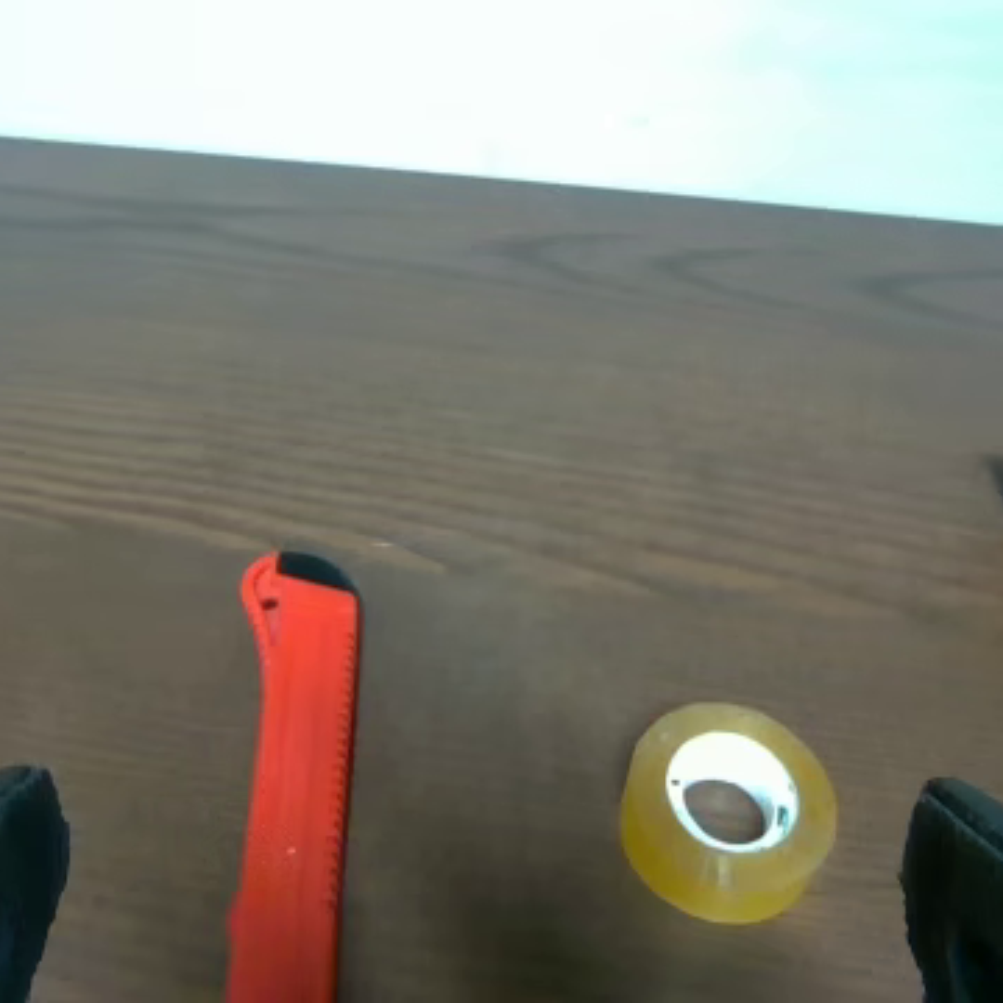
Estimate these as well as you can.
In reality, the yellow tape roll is 5.3 centimetres wide.
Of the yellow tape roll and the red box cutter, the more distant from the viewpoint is the red box cutter.
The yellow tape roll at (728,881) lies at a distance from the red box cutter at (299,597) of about 14.7 centimetres.
